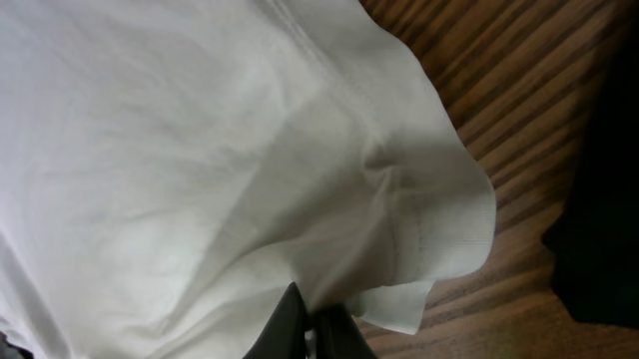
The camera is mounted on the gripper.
Q1. If I'm looking through this camera, how far away is the spot at (x=252, y=75)?
A1. 0.134 meters

Q2. If I'm looking through this camera, how far away is the spot at (x=425, y=189)?
A2. 0.132 meters

Q3. If I'm looking through this camera, how far away is the spot at (x=509, y=103)?
A3. 0.108 meters

Q4. If I'm looking through this camera, how far away is the spot at (x=197, y=59)?
A4. 0.140 meters

